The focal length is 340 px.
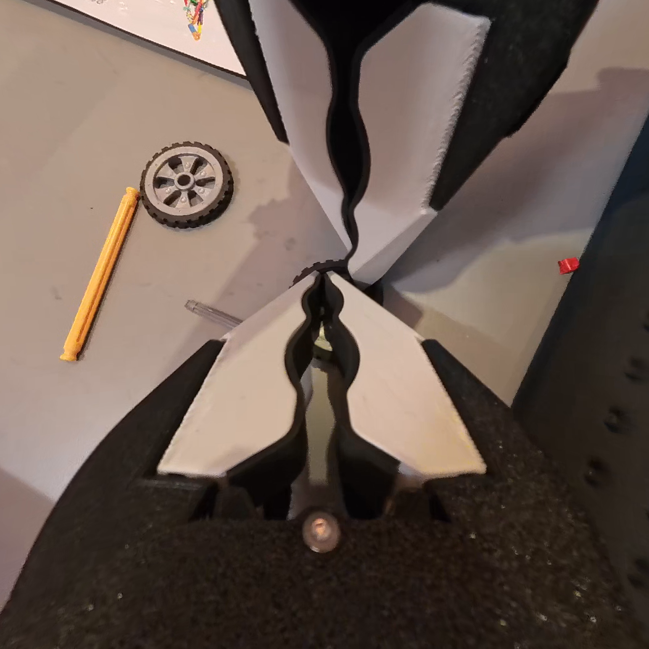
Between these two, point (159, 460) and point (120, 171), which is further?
point (120, 171)

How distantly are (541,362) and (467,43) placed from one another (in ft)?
0.416

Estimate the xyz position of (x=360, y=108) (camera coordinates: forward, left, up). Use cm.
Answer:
(8.3, -0.9, 5.4)

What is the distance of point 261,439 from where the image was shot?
70 mm

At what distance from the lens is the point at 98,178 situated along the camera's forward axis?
173 mm

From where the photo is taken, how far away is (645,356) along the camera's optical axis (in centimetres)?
13.1

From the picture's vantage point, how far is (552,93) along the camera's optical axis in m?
0.178

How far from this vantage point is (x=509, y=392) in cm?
14.9

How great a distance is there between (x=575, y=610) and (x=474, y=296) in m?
0.129

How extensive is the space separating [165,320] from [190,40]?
0.521 feet

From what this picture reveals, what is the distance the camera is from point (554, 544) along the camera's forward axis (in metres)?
0.054

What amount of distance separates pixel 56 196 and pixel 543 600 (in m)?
0.231

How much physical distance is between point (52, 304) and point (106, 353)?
37 mm

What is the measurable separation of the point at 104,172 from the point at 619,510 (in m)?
0.266

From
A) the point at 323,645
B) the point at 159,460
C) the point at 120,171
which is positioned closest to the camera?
the point at 323,645

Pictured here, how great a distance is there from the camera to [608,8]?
188 mm

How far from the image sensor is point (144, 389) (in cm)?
15.2

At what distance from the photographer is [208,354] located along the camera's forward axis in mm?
92

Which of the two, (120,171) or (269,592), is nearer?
(269,592)

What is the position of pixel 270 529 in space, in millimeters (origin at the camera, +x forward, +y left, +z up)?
(52, 8, -31)

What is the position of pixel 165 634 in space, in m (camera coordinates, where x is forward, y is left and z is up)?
(0.043, 0.019, -0.038)

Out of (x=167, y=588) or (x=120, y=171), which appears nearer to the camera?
(x=167, y=588)

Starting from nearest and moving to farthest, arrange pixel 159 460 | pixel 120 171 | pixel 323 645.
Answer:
1. pixel 323 645
2. pixel 159 460
3. pixel 120 171
